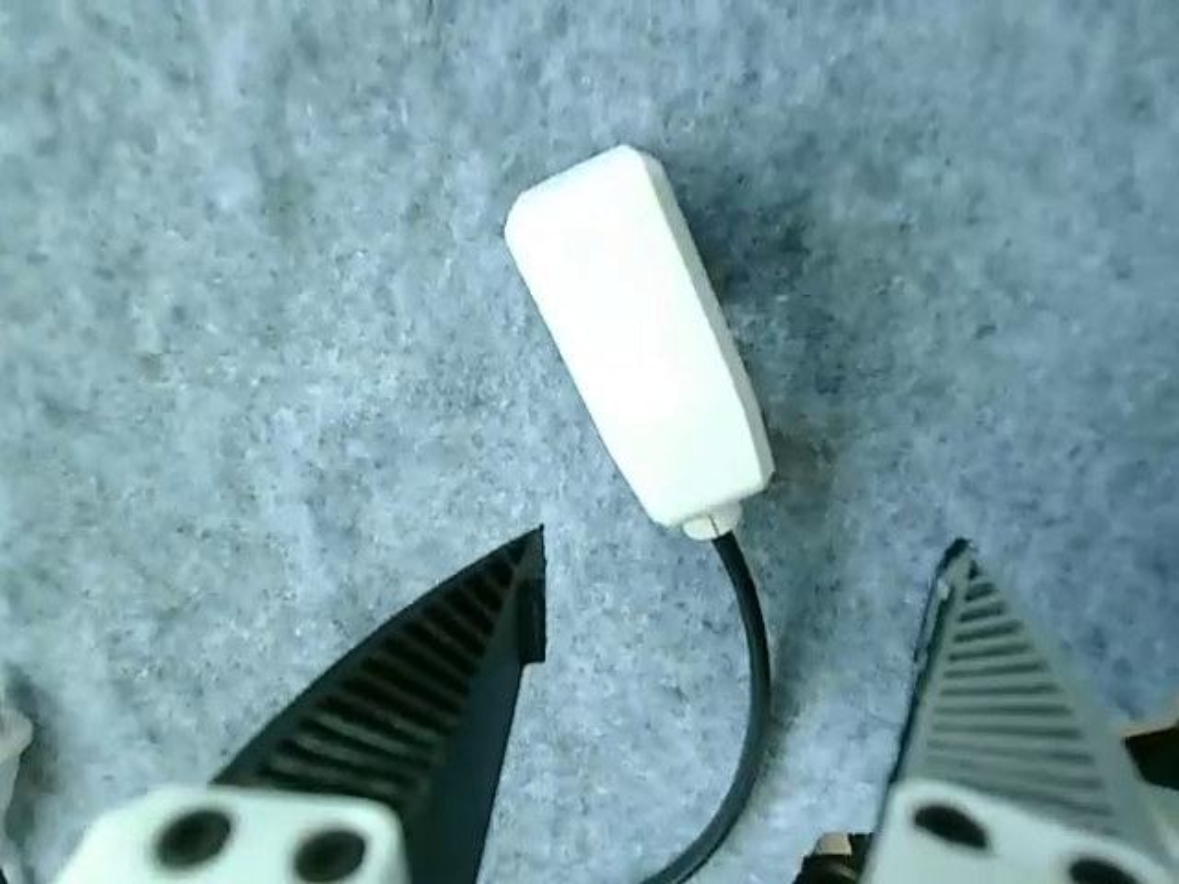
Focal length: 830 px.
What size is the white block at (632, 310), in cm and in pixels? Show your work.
Real size ≈ 5.6 cm
Endpoints: (568, 170), (732, 525)
Size in pixels = √((732 − 568)² + (525 − 170)²) = 391 px
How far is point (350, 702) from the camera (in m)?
0.092
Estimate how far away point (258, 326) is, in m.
0.141
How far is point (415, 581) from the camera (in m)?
0.156
